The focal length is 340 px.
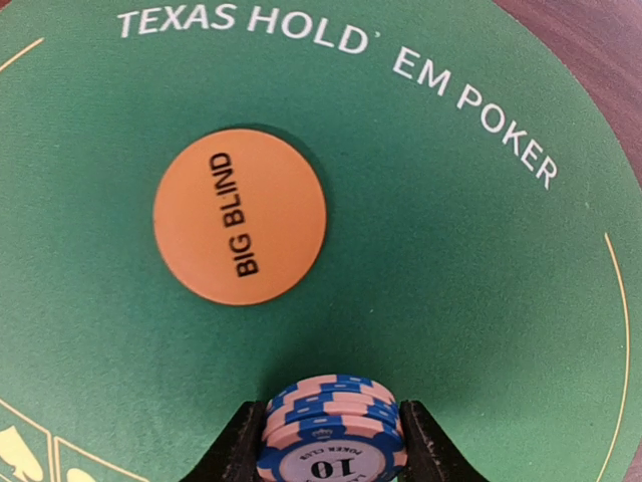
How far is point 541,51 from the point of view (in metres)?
0.104

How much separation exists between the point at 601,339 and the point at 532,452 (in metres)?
0.059

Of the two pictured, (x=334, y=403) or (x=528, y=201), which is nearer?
(x=334, y=403)

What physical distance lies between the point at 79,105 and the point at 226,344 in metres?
0.092

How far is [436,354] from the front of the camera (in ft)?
0.336

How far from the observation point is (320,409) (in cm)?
7.6

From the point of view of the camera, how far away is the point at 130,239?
0.297ft

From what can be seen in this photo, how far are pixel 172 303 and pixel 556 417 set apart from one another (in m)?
0.159

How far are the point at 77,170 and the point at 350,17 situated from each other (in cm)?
10.1

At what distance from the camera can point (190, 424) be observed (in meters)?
0.094

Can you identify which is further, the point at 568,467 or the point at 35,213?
the point at 568,467

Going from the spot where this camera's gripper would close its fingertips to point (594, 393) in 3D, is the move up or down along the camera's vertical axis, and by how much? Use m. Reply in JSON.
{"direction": "down", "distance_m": 0.018}

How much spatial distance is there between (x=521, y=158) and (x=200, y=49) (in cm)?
11.3

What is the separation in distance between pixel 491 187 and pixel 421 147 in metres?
0.028

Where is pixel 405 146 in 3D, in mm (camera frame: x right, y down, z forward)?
(24, -28, 99)

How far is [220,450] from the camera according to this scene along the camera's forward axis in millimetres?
64

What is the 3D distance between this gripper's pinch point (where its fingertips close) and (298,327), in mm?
31

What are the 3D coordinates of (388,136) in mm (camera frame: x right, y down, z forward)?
(19, -31, 98)

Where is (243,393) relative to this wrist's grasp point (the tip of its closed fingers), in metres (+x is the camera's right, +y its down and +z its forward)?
(-0.027, -0.007, 0.004)

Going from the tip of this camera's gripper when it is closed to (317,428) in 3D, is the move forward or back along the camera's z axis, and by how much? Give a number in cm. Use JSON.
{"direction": "back", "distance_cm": 2.1}

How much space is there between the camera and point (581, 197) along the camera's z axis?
107 millimetres

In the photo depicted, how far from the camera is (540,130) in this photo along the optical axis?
0.342 feet

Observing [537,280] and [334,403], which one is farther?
[537,280]

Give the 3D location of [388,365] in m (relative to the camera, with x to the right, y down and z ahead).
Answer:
(0.020, 0.039, 0.101)

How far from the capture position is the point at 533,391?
10.8 centimetres
